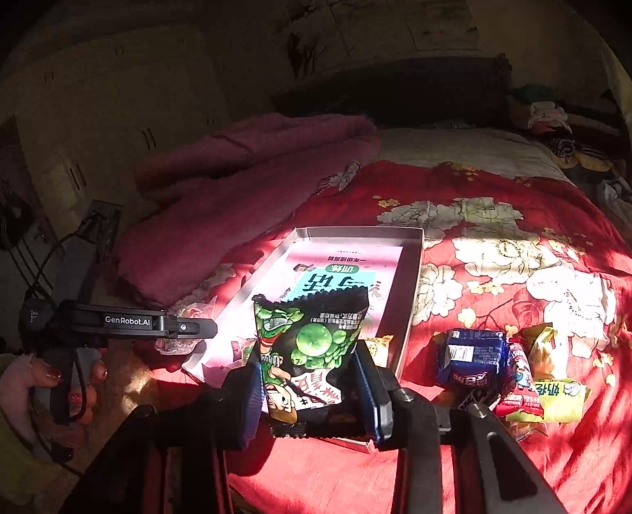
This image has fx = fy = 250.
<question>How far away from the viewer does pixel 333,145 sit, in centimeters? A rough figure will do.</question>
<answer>Somewhere near 88 cm.</answer>
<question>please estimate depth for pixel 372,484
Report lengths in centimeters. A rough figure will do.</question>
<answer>That's 13 cm.</answer>
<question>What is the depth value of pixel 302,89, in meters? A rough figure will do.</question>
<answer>Maybe 2.04 m.</answer>
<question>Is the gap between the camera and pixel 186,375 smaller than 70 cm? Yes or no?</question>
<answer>yes</answer>
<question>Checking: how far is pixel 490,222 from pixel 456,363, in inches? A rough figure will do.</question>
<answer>About 12 in apart.</answer>
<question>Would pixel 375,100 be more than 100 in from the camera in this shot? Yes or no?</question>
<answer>no</answer>
